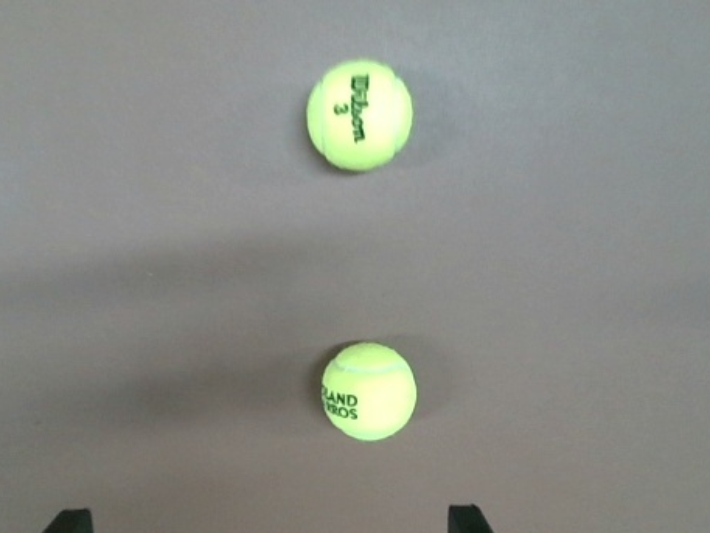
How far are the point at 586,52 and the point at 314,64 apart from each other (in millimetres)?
185

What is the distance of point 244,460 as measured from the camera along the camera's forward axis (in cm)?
46.4

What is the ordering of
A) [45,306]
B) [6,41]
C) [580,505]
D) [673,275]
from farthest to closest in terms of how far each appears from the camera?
[580,505] > [673,275] > [45,306] > [6,41]

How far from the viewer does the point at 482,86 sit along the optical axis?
428 millimetres

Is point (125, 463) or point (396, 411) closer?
point (396, 411)

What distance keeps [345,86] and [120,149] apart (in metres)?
0.169

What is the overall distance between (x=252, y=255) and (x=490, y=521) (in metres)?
0.289

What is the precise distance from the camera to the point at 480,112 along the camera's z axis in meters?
0.431

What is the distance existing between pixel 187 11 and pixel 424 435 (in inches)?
13.94

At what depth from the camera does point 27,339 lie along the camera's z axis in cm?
43.5

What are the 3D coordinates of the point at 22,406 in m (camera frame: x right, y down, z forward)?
(-0.259, 0.109, 0.443)

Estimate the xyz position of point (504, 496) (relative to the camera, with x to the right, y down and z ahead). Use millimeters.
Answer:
(120, 186, 484)

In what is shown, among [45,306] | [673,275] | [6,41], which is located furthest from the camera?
[673,275]

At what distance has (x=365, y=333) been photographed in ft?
1.488

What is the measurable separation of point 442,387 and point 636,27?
0.935ft

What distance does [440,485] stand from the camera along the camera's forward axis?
479 millimetres

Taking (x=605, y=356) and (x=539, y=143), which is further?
(x=605, y=356)

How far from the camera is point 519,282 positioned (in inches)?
17.87

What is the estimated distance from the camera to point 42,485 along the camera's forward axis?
1.494 feet

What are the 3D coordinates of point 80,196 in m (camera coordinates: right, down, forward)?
(-0.198, -0.050, 0.421)

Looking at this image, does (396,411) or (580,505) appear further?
(580,505)

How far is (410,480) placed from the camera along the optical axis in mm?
477

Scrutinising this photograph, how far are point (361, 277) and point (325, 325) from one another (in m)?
0.045
